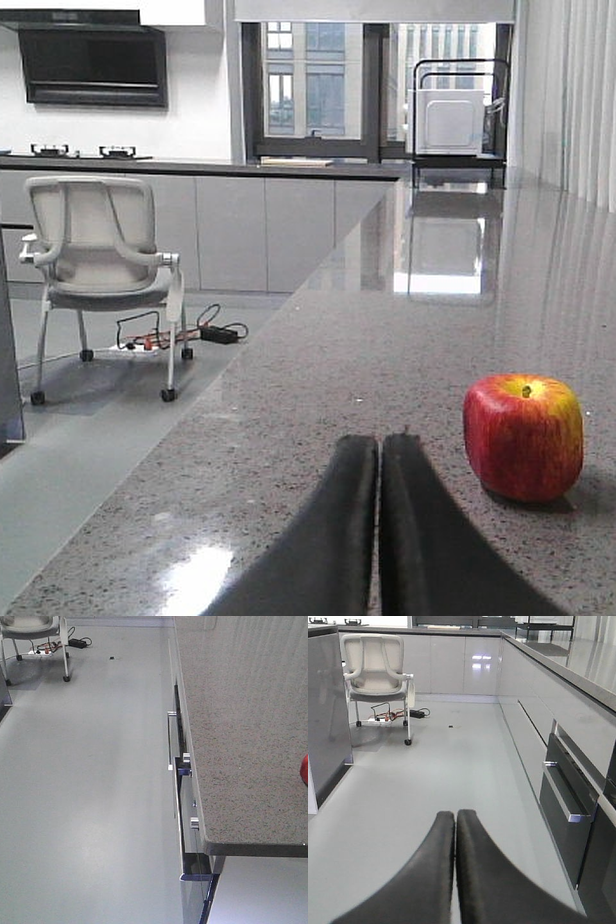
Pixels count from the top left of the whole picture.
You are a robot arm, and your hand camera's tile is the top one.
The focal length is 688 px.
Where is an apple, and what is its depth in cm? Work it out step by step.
Pixel: (522, 437)
Edges: (522, 375), (522, 501)
Span in the image = 501 - 375 = 126 px
True span: about 7.4 cm
Distance = focal length * true span / span in the image = 688 * 7.4 / 126 = 40.4 cm
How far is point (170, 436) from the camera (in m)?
0.480
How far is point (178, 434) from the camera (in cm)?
48.2
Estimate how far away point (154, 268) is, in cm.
266.3
